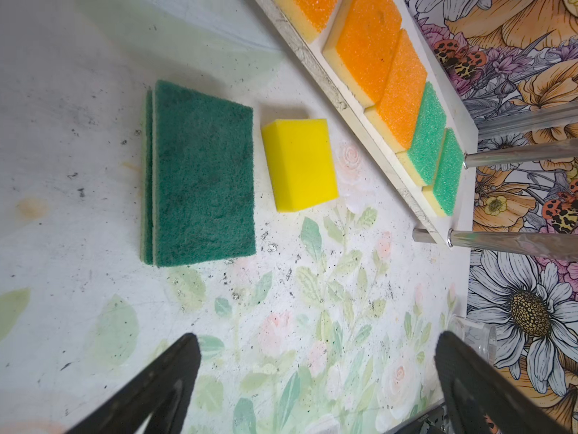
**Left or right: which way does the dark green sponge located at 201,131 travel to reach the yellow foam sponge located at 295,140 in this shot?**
right

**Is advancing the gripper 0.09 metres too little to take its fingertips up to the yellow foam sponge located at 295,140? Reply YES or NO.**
YES

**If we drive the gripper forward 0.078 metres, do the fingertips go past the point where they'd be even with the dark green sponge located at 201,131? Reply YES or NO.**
NO

